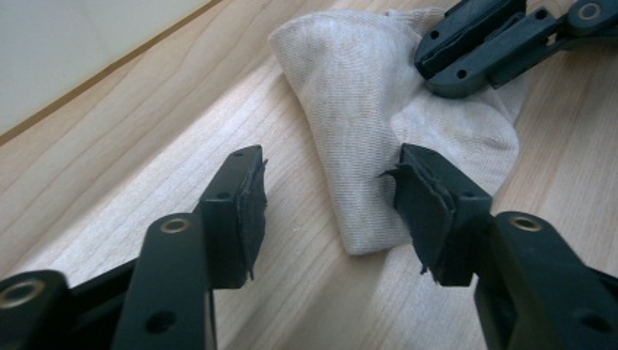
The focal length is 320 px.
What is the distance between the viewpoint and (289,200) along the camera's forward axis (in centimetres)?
11.2

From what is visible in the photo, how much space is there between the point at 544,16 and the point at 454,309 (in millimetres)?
98

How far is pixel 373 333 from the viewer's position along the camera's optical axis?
96mm

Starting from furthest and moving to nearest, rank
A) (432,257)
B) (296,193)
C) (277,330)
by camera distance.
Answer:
(296,193) → (277,330) → (432,257)

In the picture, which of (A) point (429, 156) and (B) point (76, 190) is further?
(B) point (76, 190)

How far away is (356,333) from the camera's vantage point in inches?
3.75

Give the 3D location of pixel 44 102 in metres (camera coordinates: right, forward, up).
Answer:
(-0.094, 0.111, 0.026)

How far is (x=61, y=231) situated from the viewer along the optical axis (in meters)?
0.099

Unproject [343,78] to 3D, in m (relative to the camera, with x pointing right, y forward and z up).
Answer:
(0.011, 0.103, 0.032)

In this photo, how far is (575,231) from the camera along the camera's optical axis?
0.120m

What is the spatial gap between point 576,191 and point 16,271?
0.655ft

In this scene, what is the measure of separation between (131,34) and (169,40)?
0.062 feet

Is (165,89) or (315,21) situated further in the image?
(165,89)

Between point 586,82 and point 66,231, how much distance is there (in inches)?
9.24

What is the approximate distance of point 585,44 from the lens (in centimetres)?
10.0

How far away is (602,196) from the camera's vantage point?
129mm

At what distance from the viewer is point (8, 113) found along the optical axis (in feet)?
0.338

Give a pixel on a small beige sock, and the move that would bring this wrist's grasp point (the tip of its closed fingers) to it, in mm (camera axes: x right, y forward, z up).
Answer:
[365, 137], offset (7, -17, 13)
